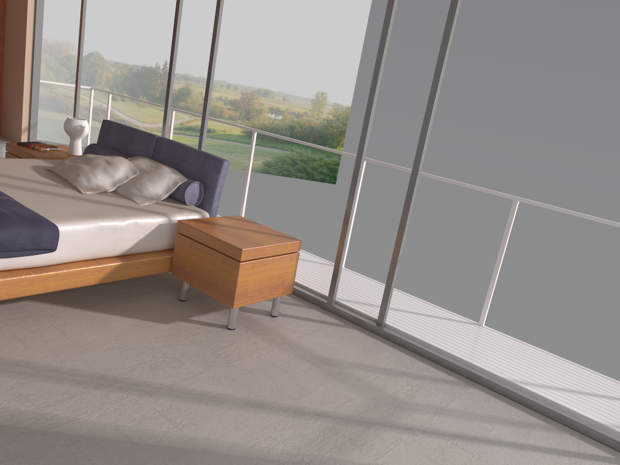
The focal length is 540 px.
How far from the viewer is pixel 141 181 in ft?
12.9

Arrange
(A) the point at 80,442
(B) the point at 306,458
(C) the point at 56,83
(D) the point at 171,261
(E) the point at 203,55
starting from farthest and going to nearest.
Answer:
(E) the point at 203,55, (C) the point at 56,83, (D) the point at 171,261, (B) the point at 306,458, (A) the point at 80,442

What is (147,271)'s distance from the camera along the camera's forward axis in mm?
3536

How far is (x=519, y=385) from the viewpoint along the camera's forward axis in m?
3.23

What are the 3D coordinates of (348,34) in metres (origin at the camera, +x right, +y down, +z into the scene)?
(1.68, -8.66, 23.51)

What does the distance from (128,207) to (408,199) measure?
1882 mm

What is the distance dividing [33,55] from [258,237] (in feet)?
15.6

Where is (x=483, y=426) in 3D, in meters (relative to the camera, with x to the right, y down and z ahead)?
(0.92, 1.03, 2.86)

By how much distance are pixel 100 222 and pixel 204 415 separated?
1.40 m

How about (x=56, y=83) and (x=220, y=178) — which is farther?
(x=56, y=83)

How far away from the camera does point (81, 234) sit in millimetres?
3161

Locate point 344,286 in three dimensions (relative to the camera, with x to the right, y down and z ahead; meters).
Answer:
(0.28, 0.44, 4.39)

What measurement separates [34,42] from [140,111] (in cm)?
1701

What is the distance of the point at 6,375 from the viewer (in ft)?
8.29

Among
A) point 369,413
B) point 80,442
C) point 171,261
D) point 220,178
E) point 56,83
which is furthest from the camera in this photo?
point 56,83

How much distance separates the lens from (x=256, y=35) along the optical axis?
74.8 feet

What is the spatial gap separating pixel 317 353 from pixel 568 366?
68.9 inches

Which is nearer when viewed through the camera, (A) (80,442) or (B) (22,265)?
(A) (80,442)

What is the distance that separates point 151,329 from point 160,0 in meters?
21.6

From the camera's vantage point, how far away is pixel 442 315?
4.14m

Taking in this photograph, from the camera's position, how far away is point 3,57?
6.78m

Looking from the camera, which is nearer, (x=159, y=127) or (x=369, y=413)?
(x=369, y=413)

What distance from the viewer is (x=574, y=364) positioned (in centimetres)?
368
